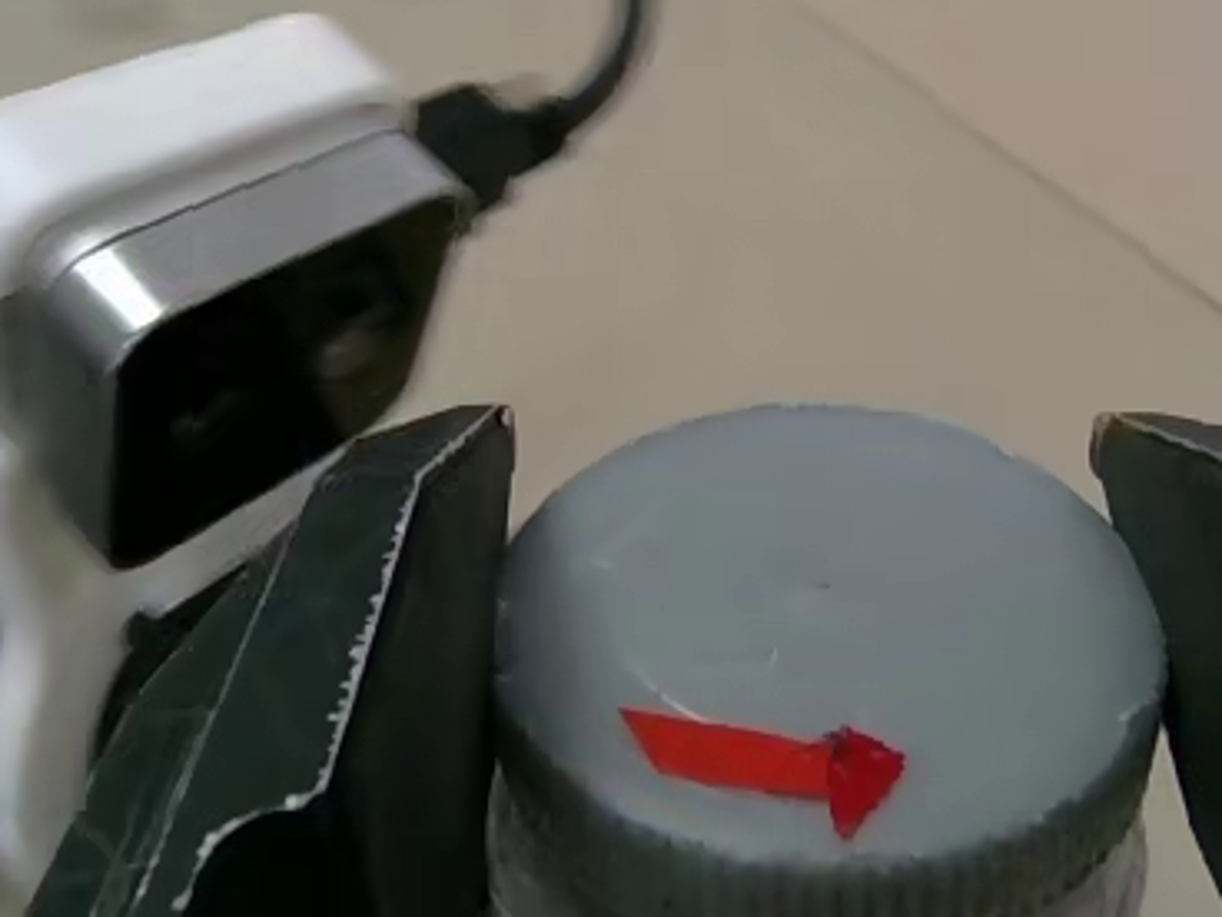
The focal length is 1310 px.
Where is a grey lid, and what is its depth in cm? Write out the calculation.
Location: (801, 573)
Opposite edges: (499, 686), (1160, 686)
Span in pixels = 1160 - 499 = 661 px
Real span: about 4.1 cm
Distance = focal length * real span / span in pixels = 1310 * 4.1 / 661 = 8.1 cm
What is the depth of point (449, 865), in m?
0.075
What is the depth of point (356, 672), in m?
0.064
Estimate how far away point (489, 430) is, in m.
0.096
